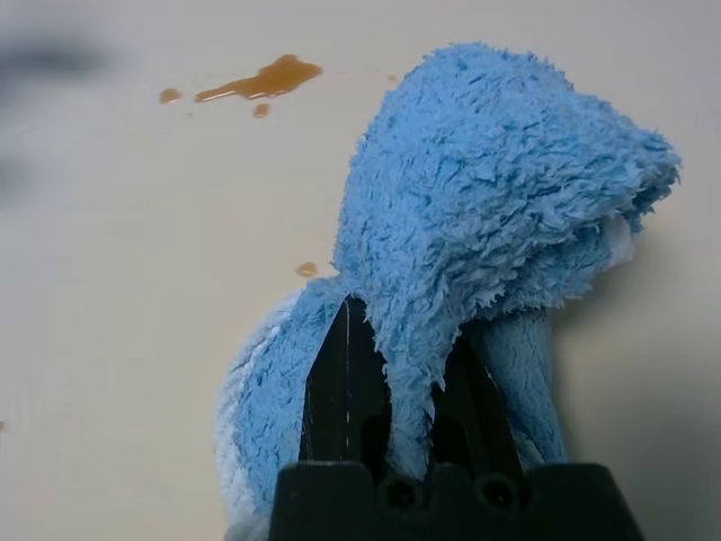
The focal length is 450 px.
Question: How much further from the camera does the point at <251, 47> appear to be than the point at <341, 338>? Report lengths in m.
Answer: 0.123

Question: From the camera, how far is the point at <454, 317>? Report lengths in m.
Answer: 0.087

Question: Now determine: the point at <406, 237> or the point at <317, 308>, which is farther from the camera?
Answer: point at <317, 308>

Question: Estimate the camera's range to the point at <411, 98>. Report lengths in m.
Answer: 0.099

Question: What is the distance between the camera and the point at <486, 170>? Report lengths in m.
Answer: 0.080

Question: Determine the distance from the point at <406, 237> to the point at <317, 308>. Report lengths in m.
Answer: 0.037

